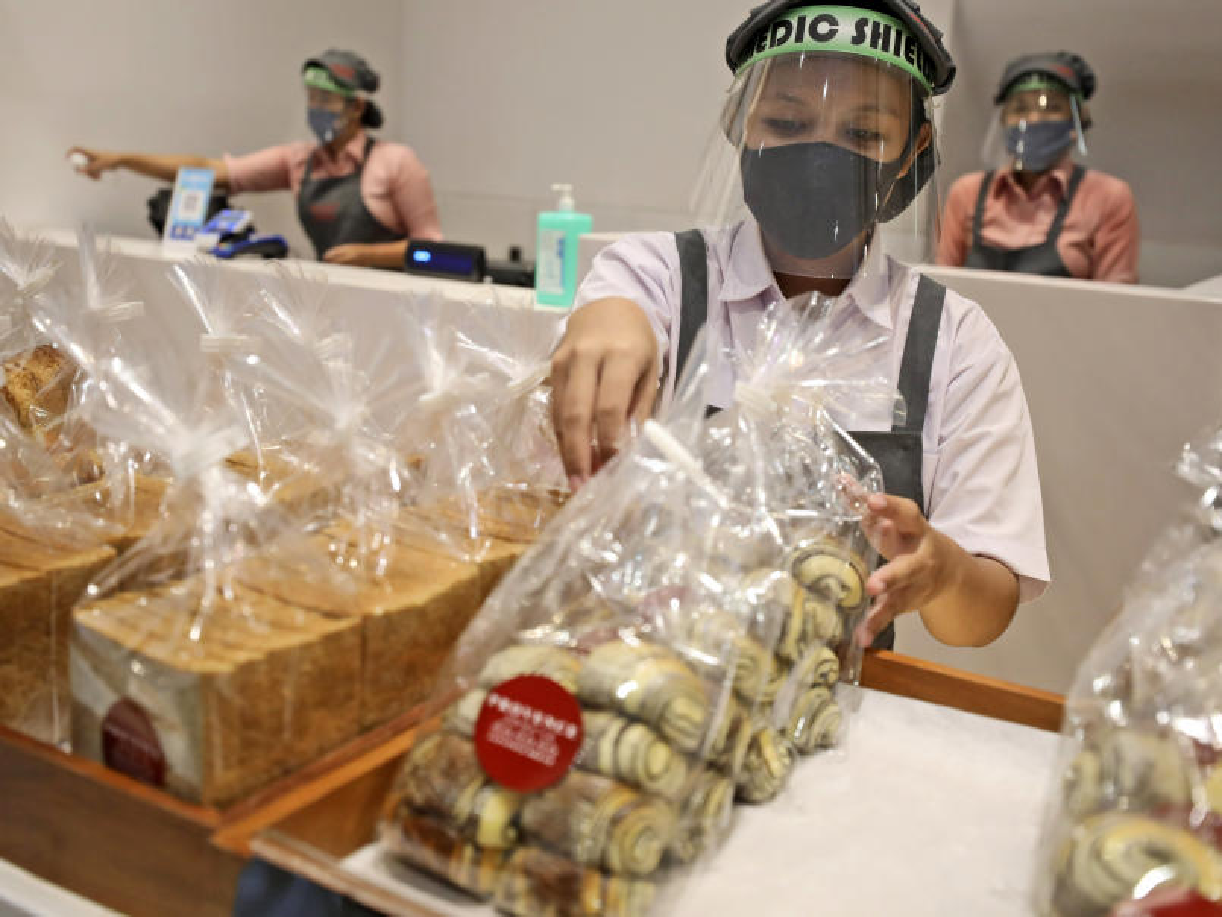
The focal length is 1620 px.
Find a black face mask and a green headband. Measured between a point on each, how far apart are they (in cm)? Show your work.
Black face mask: at (814, 195), depth: about 164.5 cm
Green headband: at (843, 38), depth: about 155.5 cm
Offset across the image: about 13.8 cm
Depth offset = 164.5 - 155.5 = 9.0 cm
Total distance = sqrt(offset across the image^2 + depth offset^2) = sqrt(13.8^2 + 9.0^2) = 16.5 cm
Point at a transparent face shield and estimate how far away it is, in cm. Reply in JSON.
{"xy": [825, 161], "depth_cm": 162.4}
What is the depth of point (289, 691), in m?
1.21
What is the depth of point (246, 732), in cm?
118.7
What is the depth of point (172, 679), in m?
1.17
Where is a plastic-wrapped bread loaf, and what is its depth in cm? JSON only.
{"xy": [214, 683], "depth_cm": 116.4}
